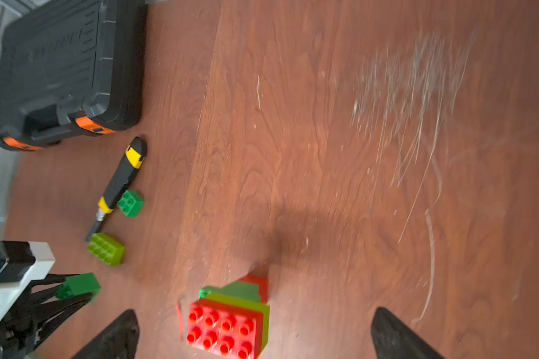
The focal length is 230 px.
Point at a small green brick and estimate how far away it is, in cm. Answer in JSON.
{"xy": [105, 248], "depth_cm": 40.2}
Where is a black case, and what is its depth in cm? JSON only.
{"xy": [70, 65], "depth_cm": 41.3}
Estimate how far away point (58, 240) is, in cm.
47.4
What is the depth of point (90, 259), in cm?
43.7
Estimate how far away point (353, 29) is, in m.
0.320
